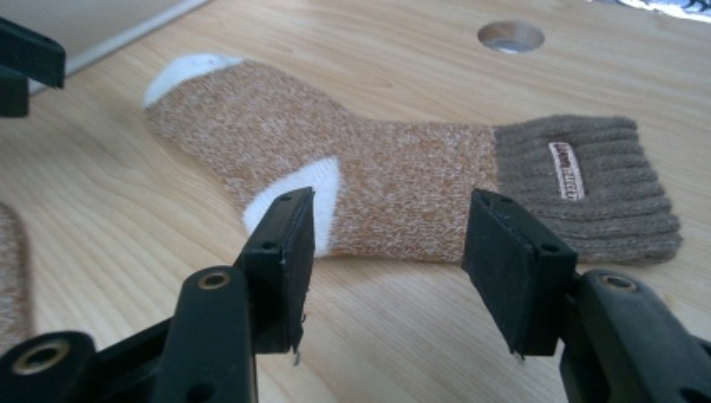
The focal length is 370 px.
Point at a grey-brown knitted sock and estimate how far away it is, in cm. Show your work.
Location: (393, 172)
Endpoints: (170, 139), (675, 218)
Size in the image = √((675 − 170)² + (218 − 139)²) = 511 px
Physical size ≈ 26.4 cm
Distance from the camera = focal length × physical size ÷ size in the image = 370 × 26.4 ÷ 511 = 19.1 cm
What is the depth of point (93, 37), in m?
0.314
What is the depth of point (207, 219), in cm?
19.9
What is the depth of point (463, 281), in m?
0.164
